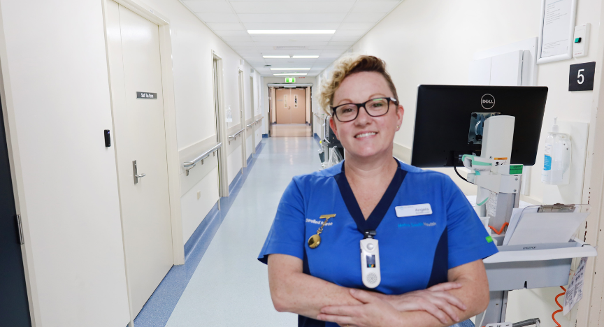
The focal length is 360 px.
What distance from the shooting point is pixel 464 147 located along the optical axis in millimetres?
1599

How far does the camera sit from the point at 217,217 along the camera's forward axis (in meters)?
4.64

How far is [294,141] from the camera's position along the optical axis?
12.9 m

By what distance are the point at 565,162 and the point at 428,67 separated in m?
1.76

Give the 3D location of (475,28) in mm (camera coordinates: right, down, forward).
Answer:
(1167, -913, 2428)

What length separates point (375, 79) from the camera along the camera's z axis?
118 cm

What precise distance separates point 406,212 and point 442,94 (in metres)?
0.67

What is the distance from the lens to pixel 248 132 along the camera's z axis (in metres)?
9.19

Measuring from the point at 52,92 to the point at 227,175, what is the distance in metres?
4.13

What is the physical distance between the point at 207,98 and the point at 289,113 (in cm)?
1764

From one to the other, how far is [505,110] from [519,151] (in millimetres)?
220

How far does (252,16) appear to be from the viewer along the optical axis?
424 centimetres

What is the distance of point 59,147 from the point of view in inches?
63.8

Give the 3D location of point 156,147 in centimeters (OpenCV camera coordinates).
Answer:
(-117, -13, 291)

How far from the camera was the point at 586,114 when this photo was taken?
1595 mm

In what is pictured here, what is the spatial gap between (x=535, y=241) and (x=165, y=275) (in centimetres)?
275

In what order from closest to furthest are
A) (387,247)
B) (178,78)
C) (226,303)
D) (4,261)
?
(387,247), (4,261), (226,303), (178,78)

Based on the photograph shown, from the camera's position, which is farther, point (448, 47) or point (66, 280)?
point (448, 47)

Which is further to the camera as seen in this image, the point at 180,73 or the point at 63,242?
the point at 180,73

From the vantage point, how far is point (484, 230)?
1.15 metres

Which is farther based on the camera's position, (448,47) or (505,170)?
(448,47)

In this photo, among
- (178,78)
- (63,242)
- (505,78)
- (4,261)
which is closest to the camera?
(4,261)

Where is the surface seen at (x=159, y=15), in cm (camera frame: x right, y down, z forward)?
(-114, -119, 288)
